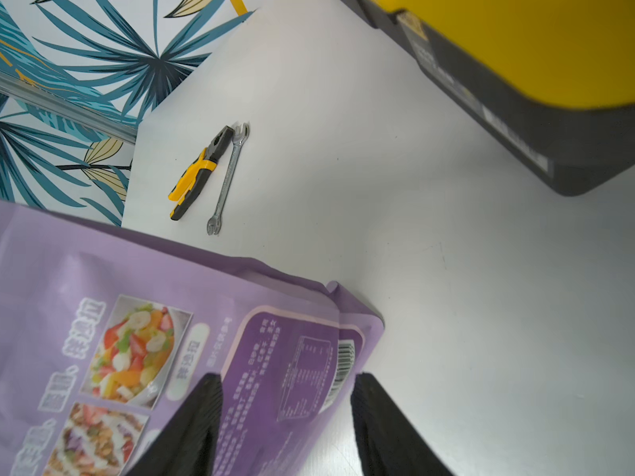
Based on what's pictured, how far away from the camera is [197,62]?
0.50 metres

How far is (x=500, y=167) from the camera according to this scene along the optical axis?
0.602ft

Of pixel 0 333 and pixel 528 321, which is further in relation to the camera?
pixel 528 321

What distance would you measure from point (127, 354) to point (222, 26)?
0.52m

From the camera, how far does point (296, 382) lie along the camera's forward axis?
14.9 centimetres

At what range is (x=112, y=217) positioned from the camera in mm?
671

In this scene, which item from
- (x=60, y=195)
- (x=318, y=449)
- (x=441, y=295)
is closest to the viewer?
(x=441, y=295)

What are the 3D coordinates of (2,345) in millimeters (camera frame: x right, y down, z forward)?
(-96, 31, 71)

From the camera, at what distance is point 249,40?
1.294 feet

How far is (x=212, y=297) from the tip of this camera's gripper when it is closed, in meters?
0.04

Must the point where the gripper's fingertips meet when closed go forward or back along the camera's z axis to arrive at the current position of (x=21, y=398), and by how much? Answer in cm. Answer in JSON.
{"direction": "back", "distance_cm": 1.9}

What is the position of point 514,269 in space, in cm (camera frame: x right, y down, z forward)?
(11.3, 1.7, 17.1)

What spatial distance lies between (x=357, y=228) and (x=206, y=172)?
26.7 centimetres

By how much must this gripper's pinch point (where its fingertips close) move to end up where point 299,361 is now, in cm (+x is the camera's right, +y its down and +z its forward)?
(0.0, 1.3, 5.0)

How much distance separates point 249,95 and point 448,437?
40.0 centimetres

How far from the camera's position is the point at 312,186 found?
0.892 ft

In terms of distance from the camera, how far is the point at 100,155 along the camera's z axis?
0.66 metres

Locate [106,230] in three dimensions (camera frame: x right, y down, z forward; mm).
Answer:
(-72, -2, 83)

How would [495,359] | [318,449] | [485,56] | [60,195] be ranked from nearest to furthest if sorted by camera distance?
[485,56], [495,359], [318,449], [60,195]

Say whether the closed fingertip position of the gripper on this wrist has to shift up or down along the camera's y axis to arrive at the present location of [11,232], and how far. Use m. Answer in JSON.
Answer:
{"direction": "up", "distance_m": 0.051}

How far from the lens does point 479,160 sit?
191mm

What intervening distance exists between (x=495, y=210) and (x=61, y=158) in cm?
86.9

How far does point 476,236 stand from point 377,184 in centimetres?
8.0

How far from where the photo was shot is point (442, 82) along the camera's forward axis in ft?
0.61

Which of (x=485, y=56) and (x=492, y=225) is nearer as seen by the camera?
(x=485, y=56)

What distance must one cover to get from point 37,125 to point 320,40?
721mm
